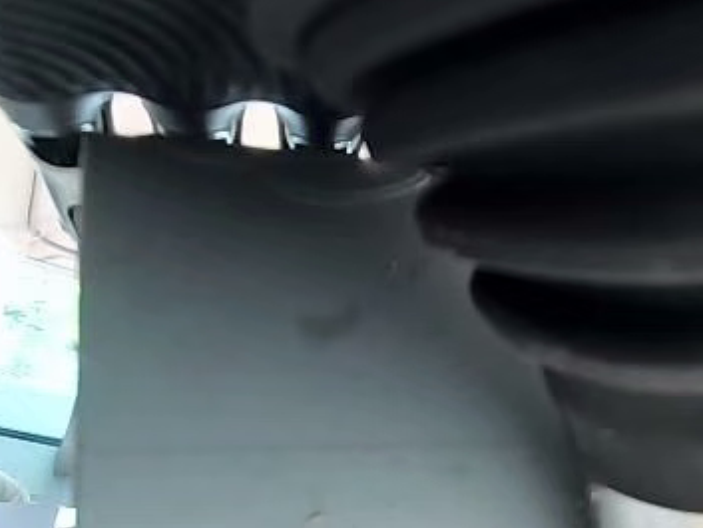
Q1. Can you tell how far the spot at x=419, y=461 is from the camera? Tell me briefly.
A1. It's roughly 7.8 centimetres from the lens.

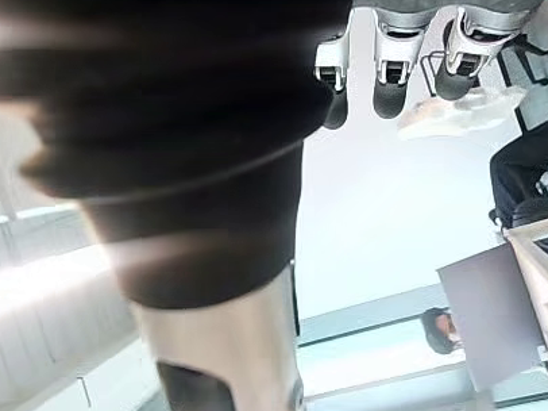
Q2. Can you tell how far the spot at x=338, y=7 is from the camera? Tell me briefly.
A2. It's roughly 6.5 centimetres from the lens.

